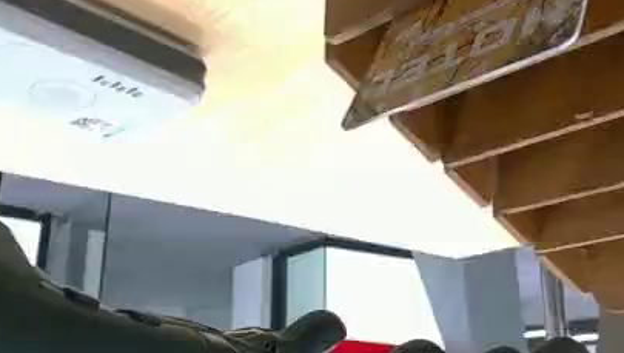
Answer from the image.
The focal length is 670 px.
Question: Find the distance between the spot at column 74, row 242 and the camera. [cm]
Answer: Somewhere near 351.3 cm.

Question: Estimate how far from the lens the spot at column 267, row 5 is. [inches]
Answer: Around 12.1 in.

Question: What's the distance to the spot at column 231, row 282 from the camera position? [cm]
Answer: 482.0 cm, roughly.

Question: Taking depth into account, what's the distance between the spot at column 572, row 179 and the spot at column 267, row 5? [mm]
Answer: I'd say 170 mm.

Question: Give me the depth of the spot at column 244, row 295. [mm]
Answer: Close to 4567 mm.

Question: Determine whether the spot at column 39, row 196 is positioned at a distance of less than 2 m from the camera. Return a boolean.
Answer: false

